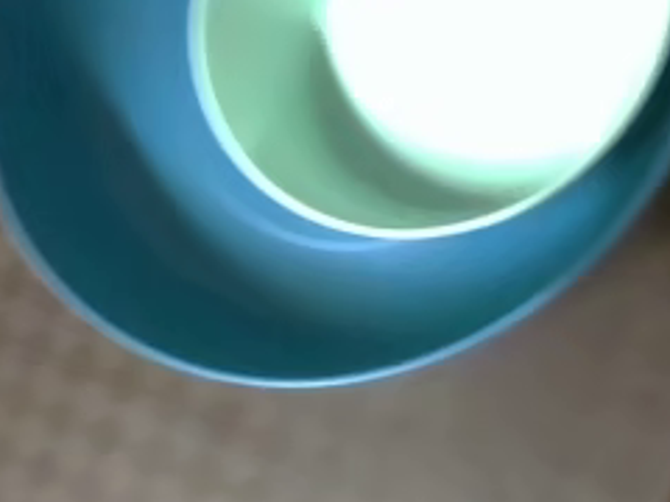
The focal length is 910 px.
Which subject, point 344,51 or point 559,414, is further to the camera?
point 344,51

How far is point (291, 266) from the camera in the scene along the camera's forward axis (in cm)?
27.1

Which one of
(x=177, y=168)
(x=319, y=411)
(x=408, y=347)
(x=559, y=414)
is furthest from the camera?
(x=177, y=168)

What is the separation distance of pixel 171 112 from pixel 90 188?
3.9cm

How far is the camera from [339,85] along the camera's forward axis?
0.27 m

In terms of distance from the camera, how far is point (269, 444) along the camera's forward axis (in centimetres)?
26.7

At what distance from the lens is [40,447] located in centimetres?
29.3

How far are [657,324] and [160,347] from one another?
5.12 inches

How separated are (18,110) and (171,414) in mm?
99

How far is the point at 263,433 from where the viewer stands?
10.57 inches

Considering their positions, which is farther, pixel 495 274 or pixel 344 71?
pixel 344 71

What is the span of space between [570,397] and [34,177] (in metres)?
0.16

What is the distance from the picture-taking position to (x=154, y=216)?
0.28 meters

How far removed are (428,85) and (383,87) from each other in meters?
0.01

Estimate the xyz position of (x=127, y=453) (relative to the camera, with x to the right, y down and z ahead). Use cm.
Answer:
(-6.4, 6.3, 28.2)

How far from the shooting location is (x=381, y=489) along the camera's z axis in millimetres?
253

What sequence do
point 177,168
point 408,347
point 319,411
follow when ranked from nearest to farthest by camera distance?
point 408,347 → point 319,411 → point 177,168

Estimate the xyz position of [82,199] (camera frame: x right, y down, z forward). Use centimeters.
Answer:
(-7.2, -1.4, 26.8)

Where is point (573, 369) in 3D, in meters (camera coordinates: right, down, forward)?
(0.065, 0.032, 0.242)

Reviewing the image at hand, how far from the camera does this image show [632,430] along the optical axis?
0.23 meters

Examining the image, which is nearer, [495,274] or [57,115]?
[495,274]

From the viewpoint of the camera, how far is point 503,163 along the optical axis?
0.25 meters

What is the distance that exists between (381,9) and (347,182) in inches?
2.21
